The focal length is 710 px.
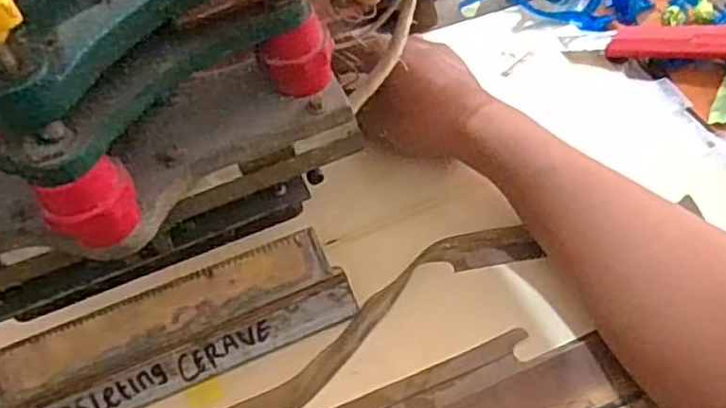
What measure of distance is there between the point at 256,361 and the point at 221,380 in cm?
2.3

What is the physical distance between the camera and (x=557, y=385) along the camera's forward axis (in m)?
0.39

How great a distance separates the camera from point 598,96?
0.53 m

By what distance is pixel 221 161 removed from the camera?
1.272 feet

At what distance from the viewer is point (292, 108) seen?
0.39 meters

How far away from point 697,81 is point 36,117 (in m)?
0.45

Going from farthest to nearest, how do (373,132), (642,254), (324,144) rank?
(373,132), (324,144), (642,254)

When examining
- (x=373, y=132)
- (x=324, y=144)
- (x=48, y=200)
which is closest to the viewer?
(x=48, y=200)

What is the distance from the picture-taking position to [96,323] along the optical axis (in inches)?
16.71

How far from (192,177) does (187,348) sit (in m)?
0.11

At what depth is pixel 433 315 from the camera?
43.2 centimetres

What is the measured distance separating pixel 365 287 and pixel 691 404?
206 millimetres

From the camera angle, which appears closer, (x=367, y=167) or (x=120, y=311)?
(x=120, y=311)

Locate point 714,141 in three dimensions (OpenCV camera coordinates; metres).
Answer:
(0.250, -0.045, 0.475)

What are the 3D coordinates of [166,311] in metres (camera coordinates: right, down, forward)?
(-0.109, 0.061, 0.427)

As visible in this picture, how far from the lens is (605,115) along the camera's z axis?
524mm

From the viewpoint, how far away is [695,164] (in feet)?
1.53

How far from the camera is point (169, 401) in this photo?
0.44 metres

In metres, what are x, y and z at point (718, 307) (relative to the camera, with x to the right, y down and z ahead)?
(0.178, 0.052, 0.333)

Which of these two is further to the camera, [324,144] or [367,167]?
[367,167]

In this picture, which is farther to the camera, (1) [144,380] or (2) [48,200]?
(1) [144,380]

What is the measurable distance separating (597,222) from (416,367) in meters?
0.13

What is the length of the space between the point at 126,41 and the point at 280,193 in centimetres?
15.3
